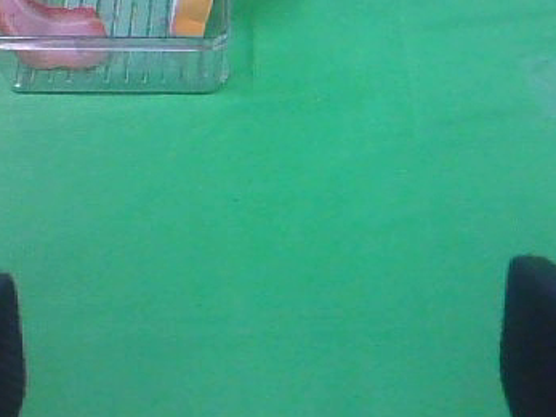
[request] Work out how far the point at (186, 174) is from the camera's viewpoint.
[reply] 16.6 inches
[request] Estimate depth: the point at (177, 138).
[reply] 17.0 inches
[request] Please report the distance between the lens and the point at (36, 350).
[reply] 14.4 inches
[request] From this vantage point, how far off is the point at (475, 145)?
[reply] 17.3 inches
